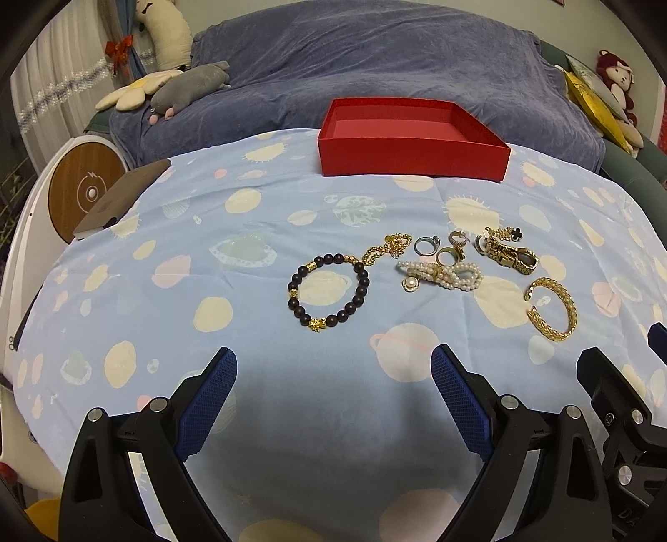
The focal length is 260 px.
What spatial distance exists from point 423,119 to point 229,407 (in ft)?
1.764

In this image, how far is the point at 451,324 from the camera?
0.165 meters

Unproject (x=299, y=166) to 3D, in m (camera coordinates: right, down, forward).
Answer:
(-0.048, -0.152, 0.319)

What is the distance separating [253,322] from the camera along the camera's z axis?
17.9 centimetres

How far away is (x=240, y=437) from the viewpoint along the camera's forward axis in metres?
0.128

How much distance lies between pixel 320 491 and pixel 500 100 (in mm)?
1131

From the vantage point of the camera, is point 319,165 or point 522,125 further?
point 522,125

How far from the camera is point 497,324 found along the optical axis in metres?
0.160

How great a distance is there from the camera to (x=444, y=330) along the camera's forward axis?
16.3 cm

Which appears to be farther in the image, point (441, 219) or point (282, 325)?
point (441, 219)

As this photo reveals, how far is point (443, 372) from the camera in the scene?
0.098 metres

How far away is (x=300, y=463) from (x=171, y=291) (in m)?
0.181

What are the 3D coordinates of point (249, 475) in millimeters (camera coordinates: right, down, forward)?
(-50, 113, 112)

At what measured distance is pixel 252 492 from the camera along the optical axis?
0.105 meters

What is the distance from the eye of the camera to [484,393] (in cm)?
7.3

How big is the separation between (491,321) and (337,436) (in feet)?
0.432

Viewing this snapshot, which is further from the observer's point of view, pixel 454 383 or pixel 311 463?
pixel 311 463
